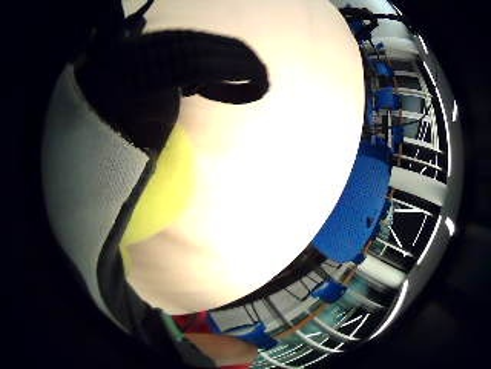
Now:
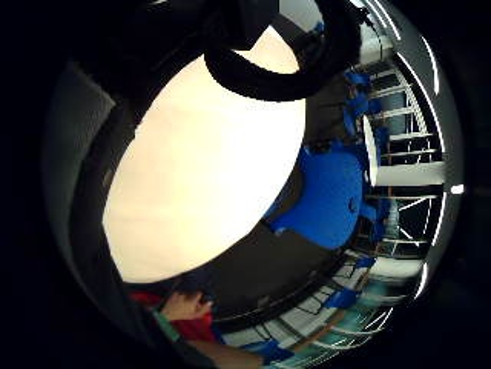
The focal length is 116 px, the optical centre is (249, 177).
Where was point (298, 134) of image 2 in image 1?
[360, 136]
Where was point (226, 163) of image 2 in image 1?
[257, 213]
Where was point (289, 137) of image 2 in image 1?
[354, 141]
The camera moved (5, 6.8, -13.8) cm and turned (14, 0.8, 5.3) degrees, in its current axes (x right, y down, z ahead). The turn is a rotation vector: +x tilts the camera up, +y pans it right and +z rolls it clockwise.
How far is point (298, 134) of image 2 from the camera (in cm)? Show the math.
In image 1: (360, 136)
Lens distortion: too large to triangulate
Depth ≈ 30.1 cm
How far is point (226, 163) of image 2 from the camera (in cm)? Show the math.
In image 1: (257, 213)
Lens distortion: small
Without the rotation = (257, 213) rotated by (-14, -0.8, -5.3) degrees = (261, 246)
Shift in y = 246 - 163 = 83 px
Pixels from centre = 246 - 177 = 69 px
Depth = (focal length * move down - pixels from centre * move ahead) / shift = (116 * 6.8 - 69 * (-13.8)) / 83 = (788.8 - (-952.2)) / 83 = 1741 / 83 = 21.0 cm
